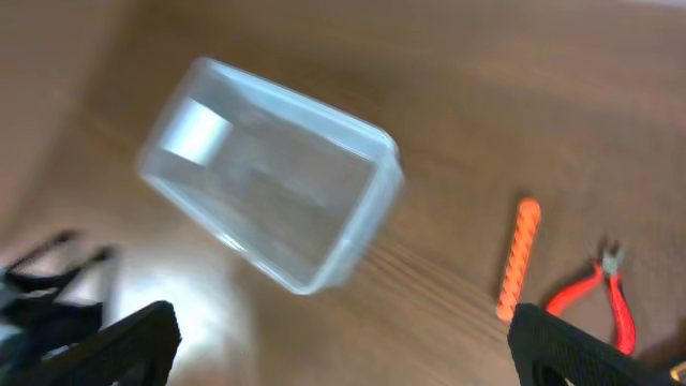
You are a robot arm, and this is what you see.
more remote of point 267,285 and point 32,151 - point 32,151
greater camera distance (point 77,158, point 423,236) - point 77,158
point 33,94 vs point 357,87 farther - point 33,94
range point 33,94 to point 77,158 - 9 inches
estimated depth of point 315,344 - 17 inches
point 267,285 to point 423,236 straight line - 9 inches
